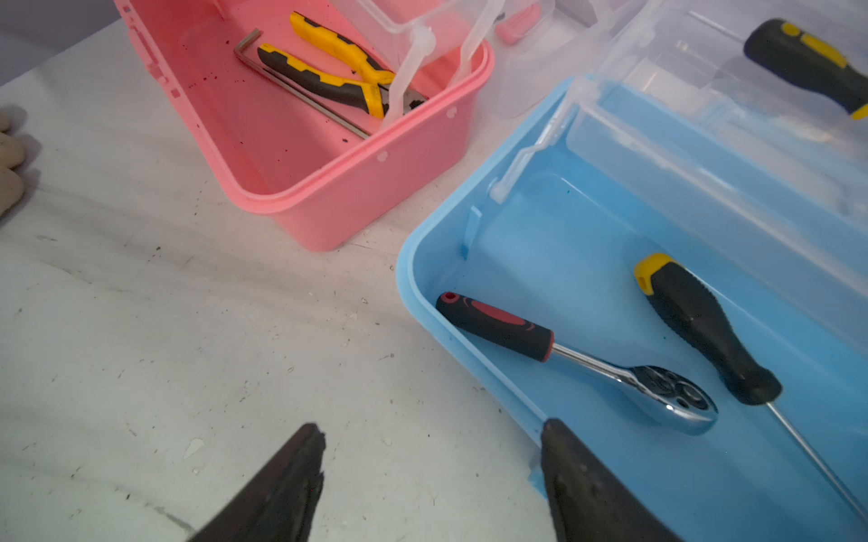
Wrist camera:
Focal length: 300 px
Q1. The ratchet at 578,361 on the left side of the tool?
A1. no

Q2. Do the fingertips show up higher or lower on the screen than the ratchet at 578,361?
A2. lower

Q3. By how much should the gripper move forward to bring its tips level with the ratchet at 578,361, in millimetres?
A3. approximately 71 mm

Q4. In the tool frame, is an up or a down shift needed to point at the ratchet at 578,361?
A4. down

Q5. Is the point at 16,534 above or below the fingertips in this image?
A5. below

